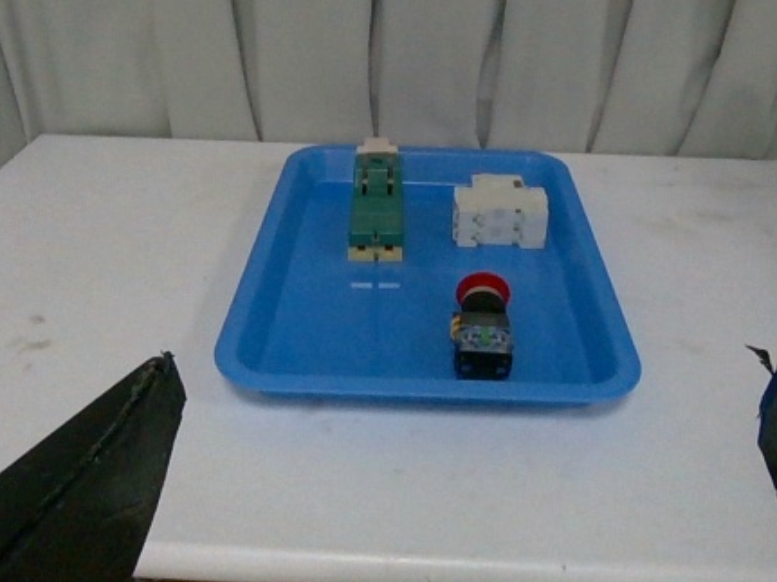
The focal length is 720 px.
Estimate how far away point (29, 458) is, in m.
0.076
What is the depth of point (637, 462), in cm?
41.3
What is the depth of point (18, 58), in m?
0.699
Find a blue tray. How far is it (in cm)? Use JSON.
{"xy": [321, 323], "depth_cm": 51.2}
